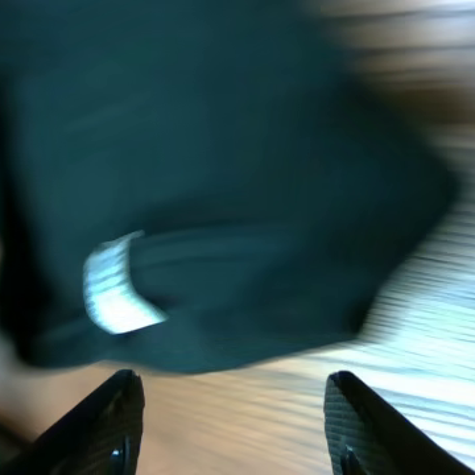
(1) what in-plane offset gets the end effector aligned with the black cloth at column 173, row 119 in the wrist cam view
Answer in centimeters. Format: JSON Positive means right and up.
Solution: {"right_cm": -2.6, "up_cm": 4.0}
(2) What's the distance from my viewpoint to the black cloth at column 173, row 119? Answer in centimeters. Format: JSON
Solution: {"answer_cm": 18.5}
